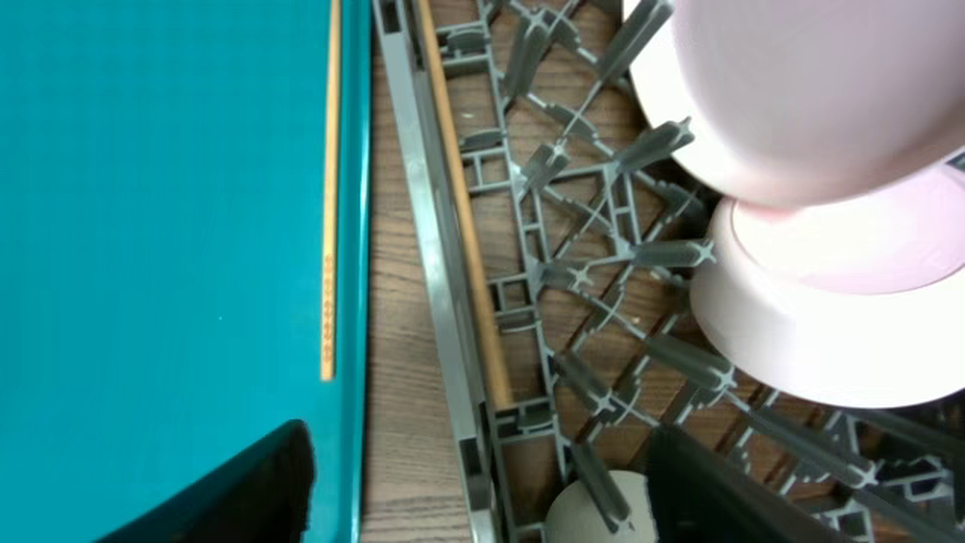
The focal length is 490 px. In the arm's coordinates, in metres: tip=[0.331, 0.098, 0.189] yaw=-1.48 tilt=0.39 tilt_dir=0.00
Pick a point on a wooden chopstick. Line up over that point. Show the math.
Wooden chopstick: at (493, 362)
Going straight down, the gripper lands at: (467, 317)
Gap right in the picture ≈ 0.013 m
Gap up in the picture ≈ -0.020 m
Picture right, in the arm's axes = (cos(yaw), sin(yaw)) = (cos(-1.48), sin(-1.48)) = (0.091, -0.996)
Picture up, in the arm's axes = (-sin(yaw), cos(yaw)) = (0.996, 0.091)
Move = gap right × picture right + gap up × picture up = 0.013 × (0.091, -0.996) + (-0.020) × (0.996, 0.091) = (-0.019, -0.015) m
Target = tip + move = (0.331, 0.098) + (-0.019, -0.015) = (0.312, 0.083) m
Distance to move = √((-0.019)² + (-0.015)²) = 0.024 m
Lined up before moving (within 0.02 m)? 0.024 ≥ 0.02, so no
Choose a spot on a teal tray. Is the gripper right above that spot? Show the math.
Teal tray: at (162, 92)
Going straight down, the gripper lands at: (467, 317)
Gap right in the picture ≈ -0.180 m
Gap up in the picture ≈ 0.132 m
Picture right, in the arm's axes = (cos(yaw), sin(yaw)) = (cos(-1.48), sin(-1.48)) = (0.091, -0.996)
Picture up, in the arm's axes = (-sin(yaw), cos(yaw)) = (0.996, 0.091)
Move = gap right × picture right + gap up × picture up = -0.180 × (0.091, -0.996) + 0.132 × (0.996, 0.091) = (0.115, 0.191) m
Target = tip + move = (0.331, 0.098) + (0.115, 0.191) = (0.446, 0.289) m
Distance to move = √(0.115² + 0.191²) = 0.223 m
Lined up (within 0.02 m)? 0.223 ≥ 0.02, so no
